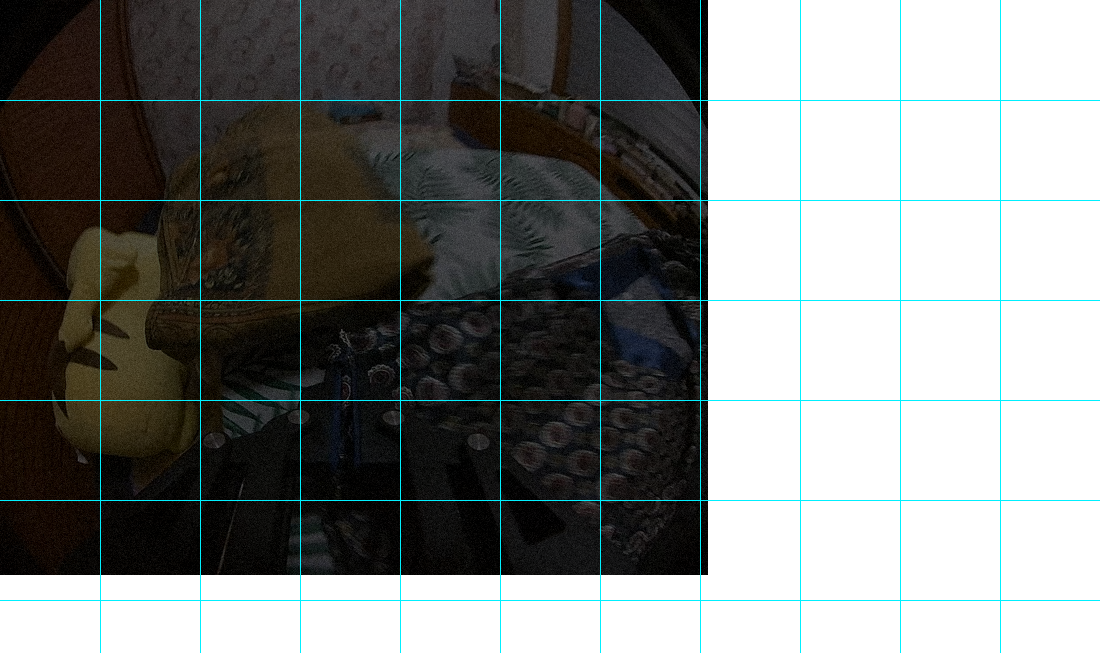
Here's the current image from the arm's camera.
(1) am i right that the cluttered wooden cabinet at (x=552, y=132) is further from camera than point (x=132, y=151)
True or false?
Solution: True
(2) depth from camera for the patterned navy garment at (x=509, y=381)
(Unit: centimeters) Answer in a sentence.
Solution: The distance between the lens and the patterned navy garment at (x=509, y=381) is 10.4 centimeters.
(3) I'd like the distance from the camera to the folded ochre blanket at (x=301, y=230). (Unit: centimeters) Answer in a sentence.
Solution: Relative to the camera, the folded ochre blanket at (x=301, y=230) sits at a depth of 13.5 centimeters.
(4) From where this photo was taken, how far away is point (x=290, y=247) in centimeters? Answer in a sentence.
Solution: The camera is separated from point (x=290, y=247) by 13.0 centimeters.
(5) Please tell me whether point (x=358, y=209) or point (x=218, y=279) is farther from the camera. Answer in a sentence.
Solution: Comparing point (x=358, y=209) with point (x=218, y=279), the object at greater depth is point (x=358, y=209).
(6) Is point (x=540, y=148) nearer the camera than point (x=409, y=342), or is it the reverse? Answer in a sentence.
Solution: Of point (x=540, y=148) and point (x=409, y=342), nearest the camera position is point (x=409, y=342).
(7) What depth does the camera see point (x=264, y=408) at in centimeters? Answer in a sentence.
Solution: The distance from the camera to point (x=264, y=408) is 12.1 centimeters.
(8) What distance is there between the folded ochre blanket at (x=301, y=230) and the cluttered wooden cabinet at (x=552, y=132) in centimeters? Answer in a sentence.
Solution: distance from the folded ochre blanket at (x=301, y=230) to the cluttered wooden cabinet at (x=552, y=132) is roughly 171.8 centimeters
